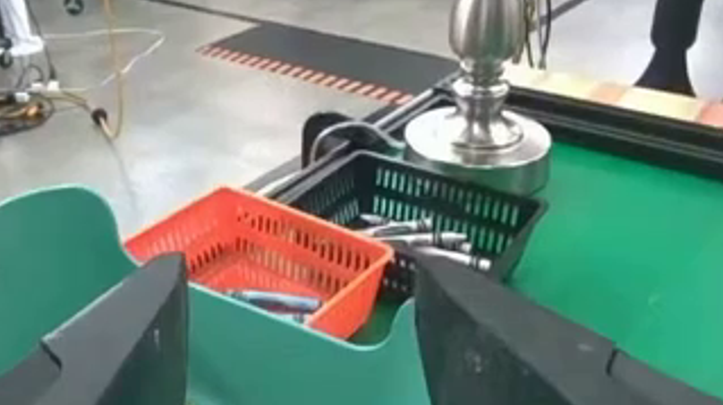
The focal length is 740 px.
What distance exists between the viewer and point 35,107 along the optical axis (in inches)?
111.05

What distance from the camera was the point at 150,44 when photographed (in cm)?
356.8

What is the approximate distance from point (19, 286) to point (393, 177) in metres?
0.30

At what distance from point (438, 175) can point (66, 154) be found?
228.5 centimetres

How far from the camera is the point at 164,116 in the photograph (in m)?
2.82

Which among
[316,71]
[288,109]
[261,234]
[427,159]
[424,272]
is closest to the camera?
[424,272]

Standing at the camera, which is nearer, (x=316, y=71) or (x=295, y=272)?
(x=295, y=272)

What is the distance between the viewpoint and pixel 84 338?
73mm

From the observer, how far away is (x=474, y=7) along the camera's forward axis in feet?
1.99

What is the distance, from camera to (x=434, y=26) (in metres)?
3.70

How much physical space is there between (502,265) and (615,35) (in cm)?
320.2

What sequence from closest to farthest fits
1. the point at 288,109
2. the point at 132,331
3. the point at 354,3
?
the point at 132,331, the point at 288,109, the point at 354,3

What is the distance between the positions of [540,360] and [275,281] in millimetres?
465

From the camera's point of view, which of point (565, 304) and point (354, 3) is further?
point (354, 3)

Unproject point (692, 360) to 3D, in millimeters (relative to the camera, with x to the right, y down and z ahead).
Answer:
(194, 94, 482)

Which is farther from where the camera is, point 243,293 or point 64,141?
point 64,141

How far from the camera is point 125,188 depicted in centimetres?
234.2

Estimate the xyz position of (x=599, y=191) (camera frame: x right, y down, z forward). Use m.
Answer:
(0.196, -0.011, 0.659)

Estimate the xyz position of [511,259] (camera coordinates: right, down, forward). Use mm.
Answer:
(95, 36, 509)

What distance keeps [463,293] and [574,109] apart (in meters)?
0.72

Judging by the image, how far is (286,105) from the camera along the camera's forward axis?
2918 mm

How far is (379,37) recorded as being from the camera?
3561 mm

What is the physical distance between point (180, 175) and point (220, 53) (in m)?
1.18
